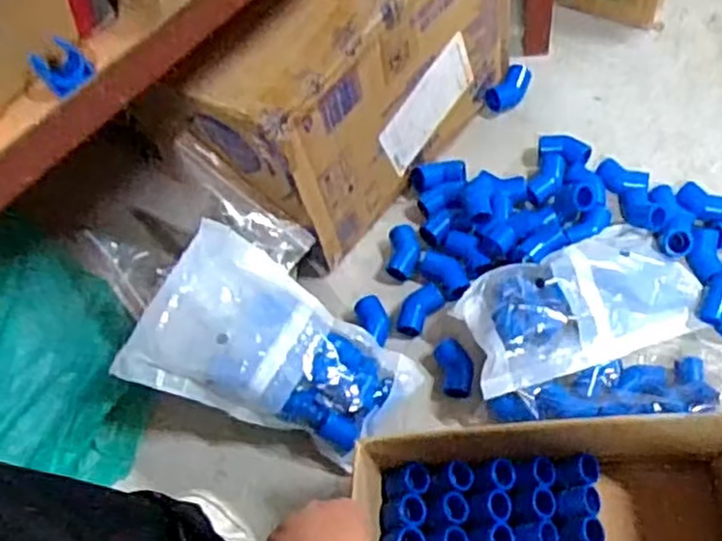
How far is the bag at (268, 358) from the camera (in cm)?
64.9
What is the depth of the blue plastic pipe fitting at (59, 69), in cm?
42.8
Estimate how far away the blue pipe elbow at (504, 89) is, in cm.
80.7
